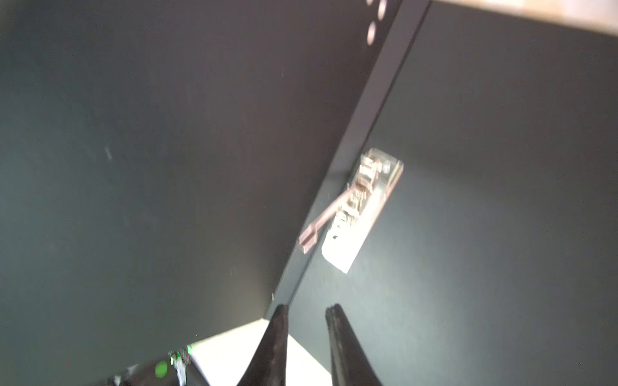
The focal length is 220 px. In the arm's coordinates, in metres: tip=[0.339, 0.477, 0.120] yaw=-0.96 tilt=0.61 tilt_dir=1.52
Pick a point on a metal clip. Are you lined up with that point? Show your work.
Metal clip: at (355, 209)
Where the gripper would land if it went straight down: (363, 242)
Offset right in the picture: about -0.007 m
Offset up in the picture: about 0.026 m
Picture right, in the arm's axes = (cos(yaw), sin(yaw)) = (cos(-0.96), sin(-0.96)) = (0.574, -0.819)
Picture up, in the arm's axes = (-sin(yaw), cos(yaw)) = (0.819, 0.574)
Move = offset right * picture right + offset up * picture up = -0.007 * (0.574, -0.819) + 0.026 * (0.819, 0.574) = (0.017, 0.021) m
New position = tip + move = (0.339, 0.477) + (0.017, 0.021) = (0.356, 0.498) m
Distance to move = sqrt(0.017^2 + 0.021^2) = 0.027 m
Lined up (within 0.02 m)? 0.027 >= 0.02, so no
